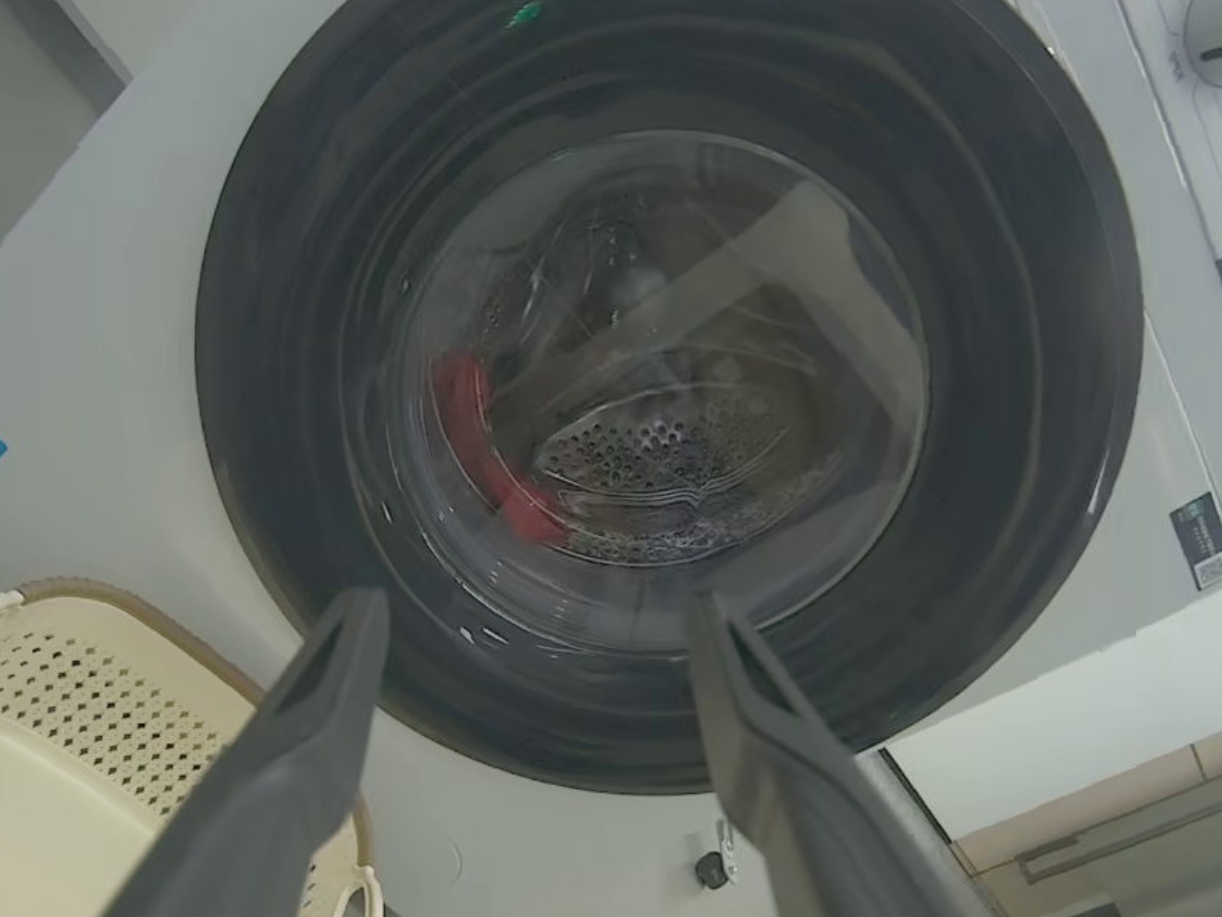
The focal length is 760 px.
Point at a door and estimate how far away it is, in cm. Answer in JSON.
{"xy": [287, 335], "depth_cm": 35.3}
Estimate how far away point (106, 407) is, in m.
0.390
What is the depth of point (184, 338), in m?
0.372
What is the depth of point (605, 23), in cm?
30.2
